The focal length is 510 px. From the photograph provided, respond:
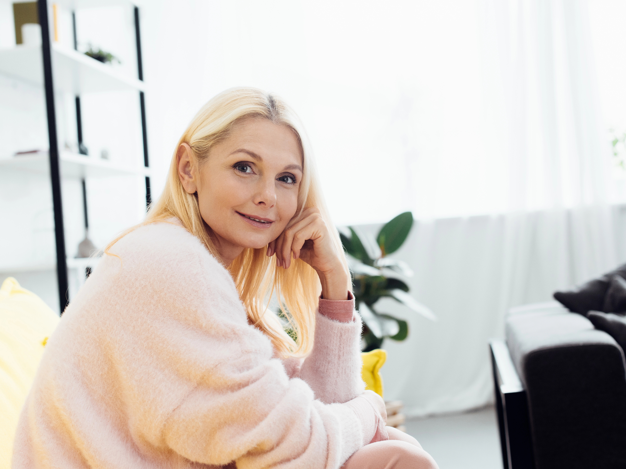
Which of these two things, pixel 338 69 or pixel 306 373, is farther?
pixel 338 69

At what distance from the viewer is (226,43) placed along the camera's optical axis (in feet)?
9.51

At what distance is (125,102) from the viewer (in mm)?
2961

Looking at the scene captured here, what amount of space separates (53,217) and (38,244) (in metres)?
0.43

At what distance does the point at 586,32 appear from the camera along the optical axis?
8.54ft

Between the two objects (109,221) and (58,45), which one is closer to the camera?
(58,45)

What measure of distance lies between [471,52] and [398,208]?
3.08 feet

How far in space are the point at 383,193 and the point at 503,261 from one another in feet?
2.45

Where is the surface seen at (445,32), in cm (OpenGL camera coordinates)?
(72, 111, -279)

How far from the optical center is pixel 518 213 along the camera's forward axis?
2.71 metres

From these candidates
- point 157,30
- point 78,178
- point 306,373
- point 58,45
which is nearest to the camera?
point 306,373

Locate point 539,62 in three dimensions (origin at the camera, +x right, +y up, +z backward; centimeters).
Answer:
(119, 91, -268)

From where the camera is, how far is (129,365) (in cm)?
69

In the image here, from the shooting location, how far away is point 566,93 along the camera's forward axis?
266cm

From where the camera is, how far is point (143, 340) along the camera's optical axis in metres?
0.69

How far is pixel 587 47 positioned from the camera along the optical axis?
2600 mm

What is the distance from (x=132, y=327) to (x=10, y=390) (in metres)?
0.36

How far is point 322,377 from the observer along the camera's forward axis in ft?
3.44

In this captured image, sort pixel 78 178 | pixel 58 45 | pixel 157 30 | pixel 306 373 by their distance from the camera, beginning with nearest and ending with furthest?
pixel 306 373
pixel 58 45
pixel 78 178
pixel 157 30

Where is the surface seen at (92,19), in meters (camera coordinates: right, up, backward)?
(-1.19, 1.16, -2.76)

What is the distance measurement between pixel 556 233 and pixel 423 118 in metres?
0.94

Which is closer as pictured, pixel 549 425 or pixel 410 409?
pixel 549 425

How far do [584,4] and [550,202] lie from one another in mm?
1023
